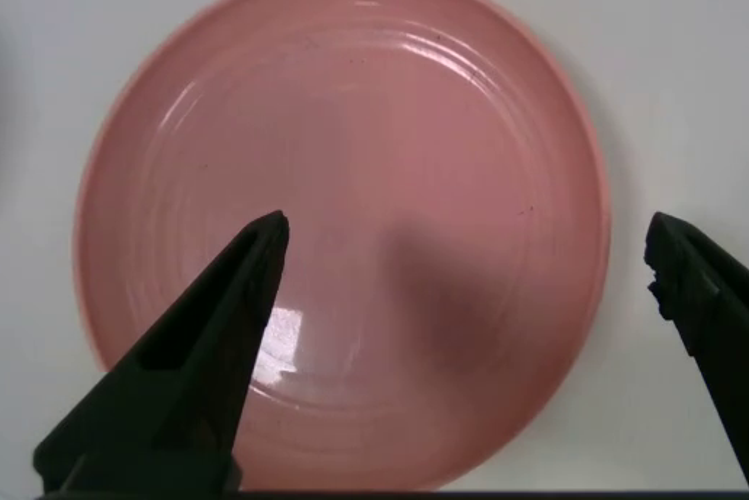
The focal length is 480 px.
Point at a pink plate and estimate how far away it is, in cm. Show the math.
Location: (344, 226)
Edges: (74, 233), (608, 233)
Apparent size = 608 − 74 = 534 px
Actual size ≈ 17.8 cm
Depth = focal length × actual size / apparent size = 480 × 17.8 / 534 = 16.0 cm
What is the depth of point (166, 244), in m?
0.17
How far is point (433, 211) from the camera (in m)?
0.16
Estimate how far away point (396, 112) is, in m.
0.17
